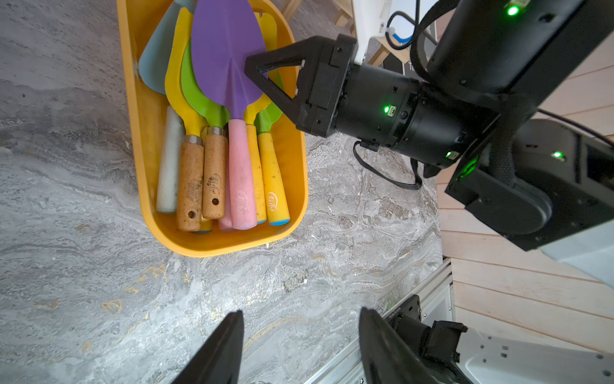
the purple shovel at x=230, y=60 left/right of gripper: left
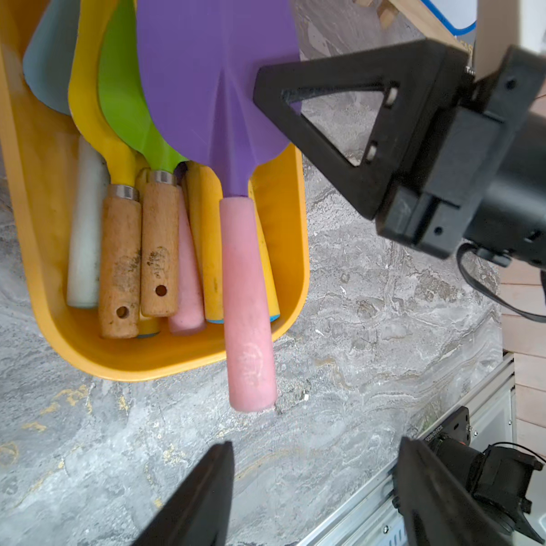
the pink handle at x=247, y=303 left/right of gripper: left
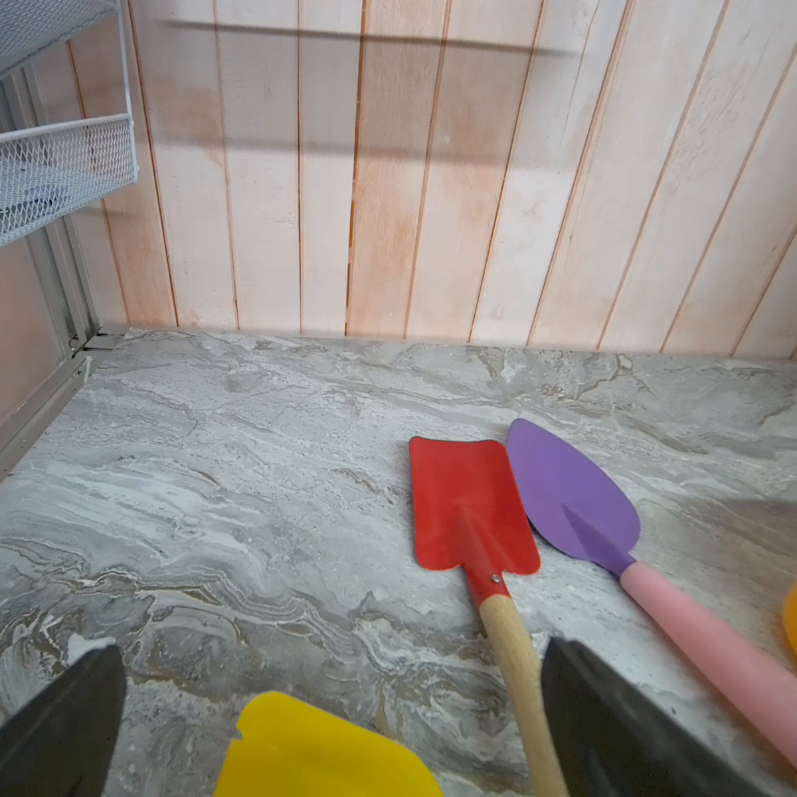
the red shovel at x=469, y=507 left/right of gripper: right
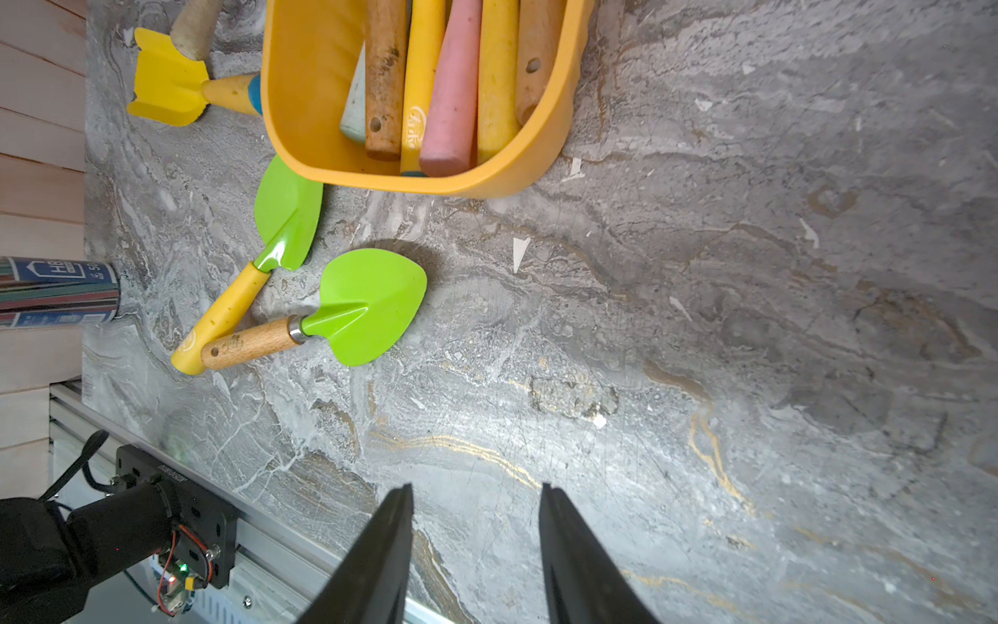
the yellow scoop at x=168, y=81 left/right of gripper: left
